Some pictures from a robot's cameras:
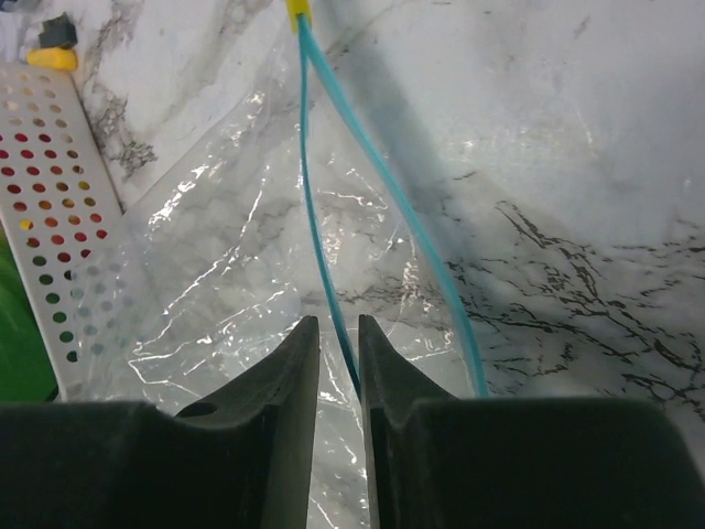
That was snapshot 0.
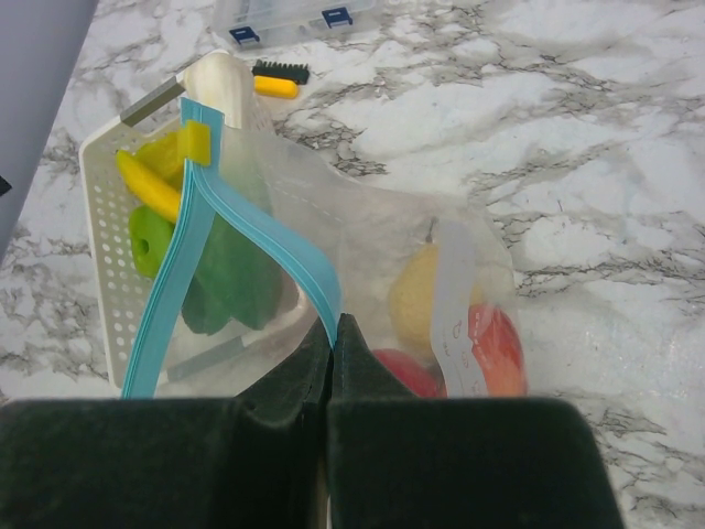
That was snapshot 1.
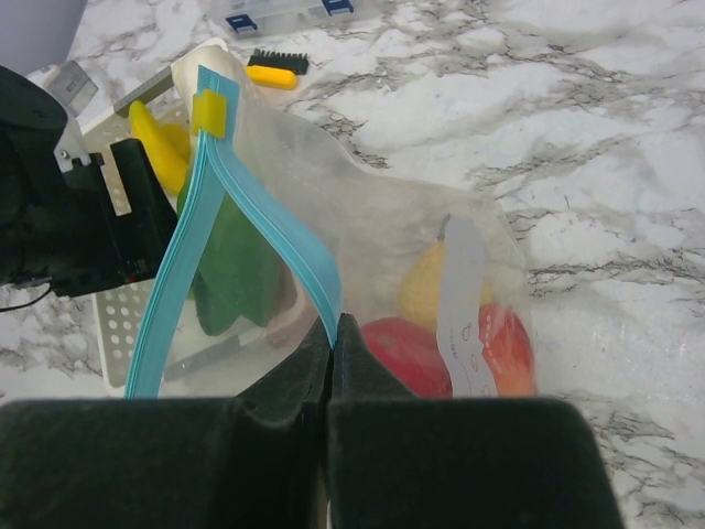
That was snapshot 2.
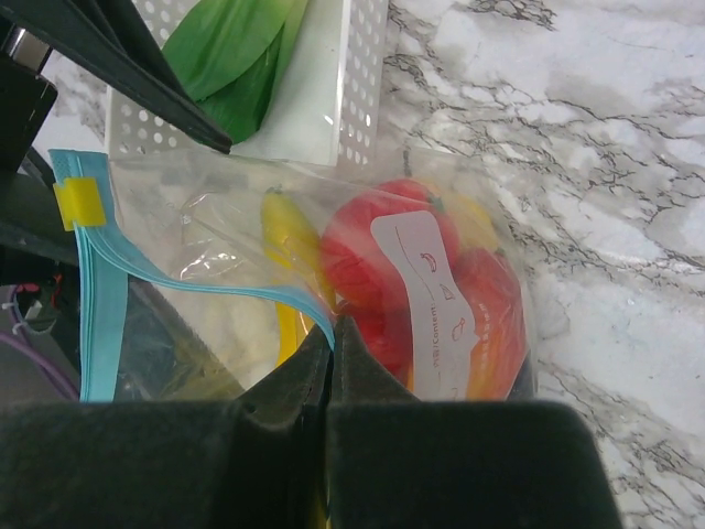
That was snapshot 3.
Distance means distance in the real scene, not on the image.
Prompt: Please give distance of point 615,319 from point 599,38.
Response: 0.181 m

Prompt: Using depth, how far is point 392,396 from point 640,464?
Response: 0.280 m

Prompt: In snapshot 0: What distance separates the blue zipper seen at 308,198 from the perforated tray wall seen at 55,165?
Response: 0.261 m

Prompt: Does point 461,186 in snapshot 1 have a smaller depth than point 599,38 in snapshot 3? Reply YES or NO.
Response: NO

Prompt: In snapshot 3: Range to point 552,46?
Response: 0.285 m

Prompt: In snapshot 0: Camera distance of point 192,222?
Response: 0.288 m

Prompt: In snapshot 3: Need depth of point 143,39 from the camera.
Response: 0.157 m

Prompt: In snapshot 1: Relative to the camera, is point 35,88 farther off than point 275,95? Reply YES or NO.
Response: YES

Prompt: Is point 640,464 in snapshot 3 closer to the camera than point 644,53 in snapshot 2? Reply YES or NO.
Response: YES

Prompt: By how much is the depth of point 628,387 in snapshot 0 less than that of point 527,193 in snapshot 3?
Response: 0.167 m

